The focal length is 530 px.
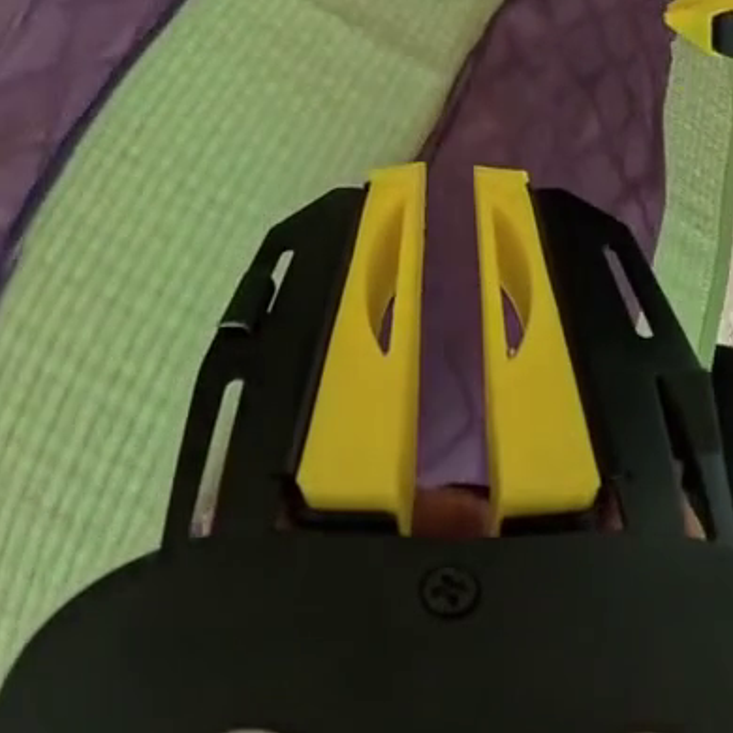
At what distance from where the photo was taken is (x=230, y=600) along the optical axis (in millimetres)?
59

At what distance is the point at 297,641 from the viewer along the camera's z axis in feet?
0.184

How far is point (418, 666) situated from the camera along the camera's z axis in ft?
0.173

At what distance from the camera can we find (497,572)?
0.058m

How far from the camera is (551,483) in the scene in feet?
0.226

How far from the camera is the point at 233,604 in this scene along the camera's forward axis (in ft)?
0.193

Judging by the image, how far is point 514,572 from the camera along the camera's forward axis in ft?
0.188

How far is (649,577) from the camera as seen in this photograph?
0.176ft

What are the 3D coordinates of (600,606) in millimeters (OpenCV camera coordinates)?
(24, 28, 53)

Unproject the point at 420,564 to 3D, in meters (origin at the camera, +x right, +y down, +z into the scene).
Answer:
(0.005, 0.023, 0.059)

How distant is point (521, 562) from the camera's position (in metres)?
0.058
